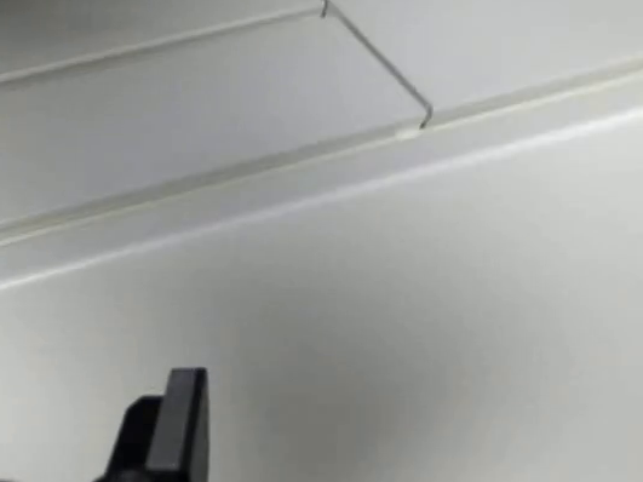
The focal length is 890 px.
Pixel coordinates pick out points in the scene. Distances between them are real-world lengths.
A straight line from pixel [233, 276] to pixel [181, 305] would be 3 centimeters long.
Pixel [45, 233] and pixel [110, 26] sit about 29 centimeters from each other.
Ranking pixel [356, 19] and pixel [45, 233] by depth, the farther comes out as pixel [356, 19].
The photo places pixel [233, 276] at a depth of 51 centimeters.
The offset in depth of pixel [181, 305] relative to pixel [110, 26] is -22 centimeters.
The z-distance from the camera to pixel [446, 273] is 57 centimeters.
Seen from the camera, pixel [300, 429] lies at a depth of 60 centimeters.
